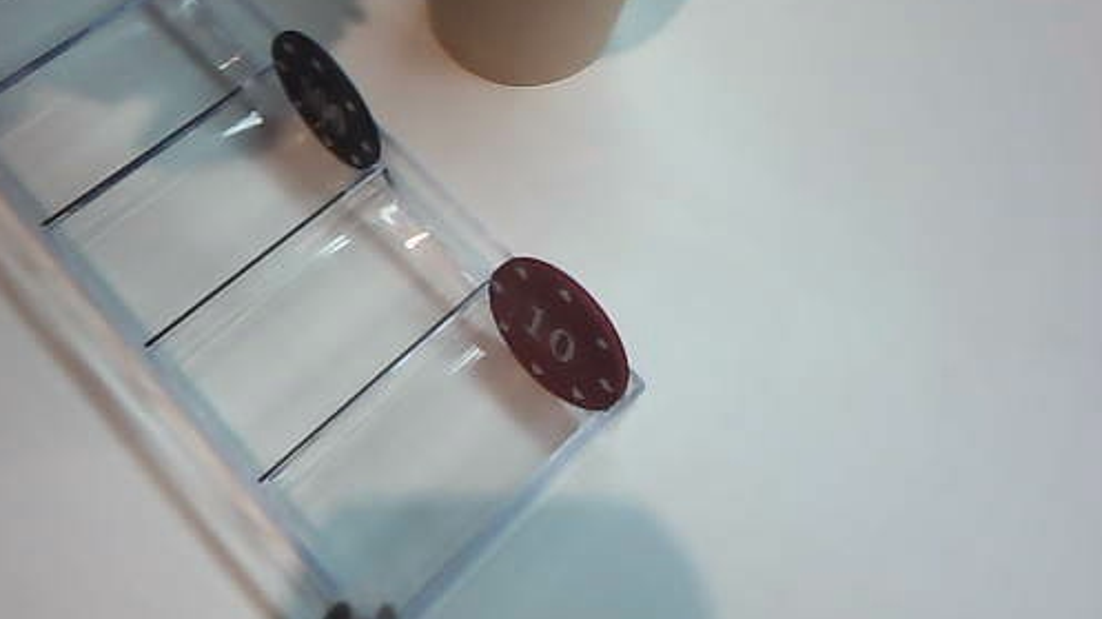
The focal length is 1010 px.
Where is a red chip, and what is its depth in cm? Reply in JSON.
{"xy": [559, 333], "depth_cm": 21.4}
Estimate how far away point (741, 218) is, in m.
0.256
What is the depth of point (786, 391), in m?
0.236
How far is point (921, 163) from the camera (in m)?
0.265
